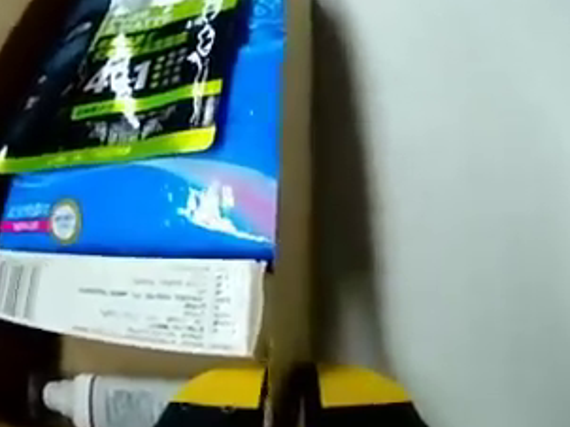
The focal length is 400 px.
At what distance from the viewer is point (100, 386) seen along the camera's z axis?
0.138m

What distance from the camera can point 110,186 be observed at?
140 mm

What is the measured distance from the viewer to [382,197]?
0.611 feet

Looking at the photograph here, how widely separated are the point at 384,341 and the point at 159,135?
123 mm

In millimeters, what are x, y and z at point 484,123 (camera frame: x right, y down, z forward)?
(107, -47, 191)

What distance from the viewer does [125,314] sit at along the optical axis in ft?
0.368

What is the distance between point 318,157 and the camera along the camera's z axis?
202 millimetres

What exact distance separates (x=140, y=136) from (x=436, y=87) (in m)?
0.160

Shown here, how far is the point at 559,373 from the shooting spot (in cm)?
13.5

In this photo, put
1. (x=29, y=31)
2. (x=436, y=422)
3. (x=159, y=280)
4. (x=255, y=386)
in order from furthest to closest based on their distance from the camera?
(x=29, y=31) → (x=436, y=422) → (x=159, y=280) → (x=255, y=386)

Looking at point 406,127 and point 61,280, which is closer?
point 61,280

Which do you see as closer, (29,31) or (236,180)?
(236,180)

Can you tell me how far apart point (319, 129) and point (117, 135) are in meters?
0.106

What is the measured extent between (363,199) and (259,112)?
71mm

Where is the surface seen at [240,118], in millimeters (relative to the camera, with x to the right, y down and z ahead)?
(-16, -35, 143)

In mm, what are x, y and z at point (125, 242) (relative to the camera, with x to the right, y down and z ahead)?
(-56, 11, 132)

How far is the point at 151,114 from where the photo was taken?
14.7cm

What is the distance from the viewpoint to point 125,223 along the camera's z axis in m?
0.134

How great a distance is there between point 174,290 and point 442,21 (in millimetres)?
231

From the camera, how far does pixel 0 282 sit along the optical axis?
12.6 cm

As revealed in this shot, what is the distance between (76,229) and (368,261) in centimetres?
12.4

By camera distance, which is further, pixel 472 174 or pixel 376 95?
pixel 376 95

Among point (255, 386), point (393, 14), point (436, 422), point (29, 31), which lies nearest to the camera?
point (255, 386)
